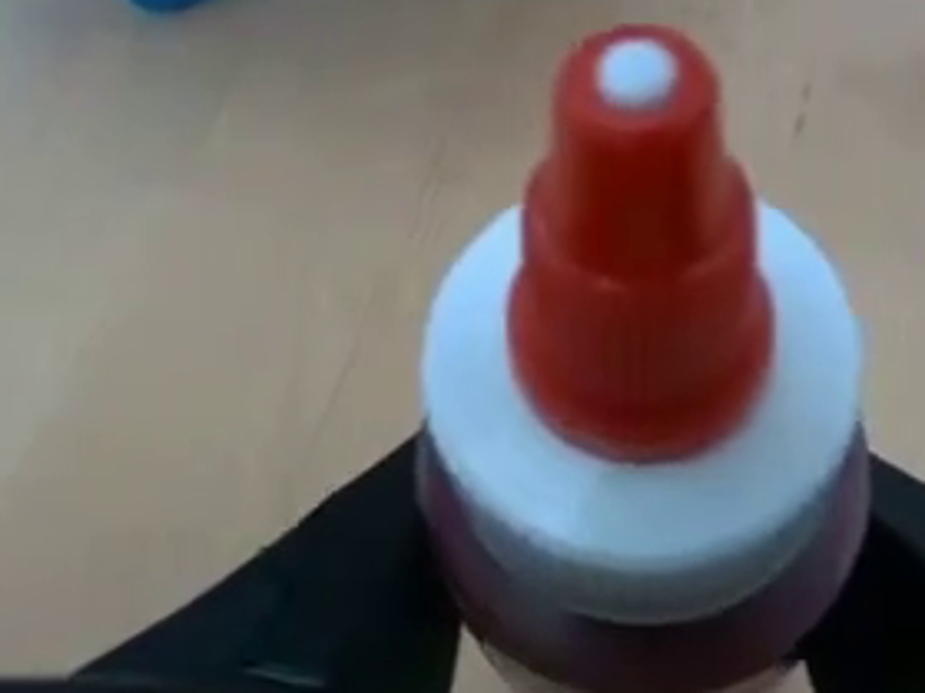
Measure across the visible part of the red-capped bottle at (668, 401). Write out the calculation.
Real span ≈ 2.8 cm
Edges: (426, 401), (857, 401)
Span in pixels = 857 - 426 = 431 px
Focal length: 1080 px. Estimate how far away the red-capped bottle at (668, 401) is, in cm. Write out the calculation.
Depth = focal length * real span / span in pixels = 1080 * 2.8 / 431 = 7.0 cm
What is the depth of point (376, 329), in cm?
18.1
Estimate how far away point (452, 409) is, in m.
0.071
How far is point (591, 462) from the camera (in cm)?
6.8
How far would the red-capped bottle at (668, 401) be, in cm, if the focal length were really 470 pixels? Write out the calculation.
Depth = focal length * real span / span in pixels = 470 * 2.8 / 431 = 3.1 cm
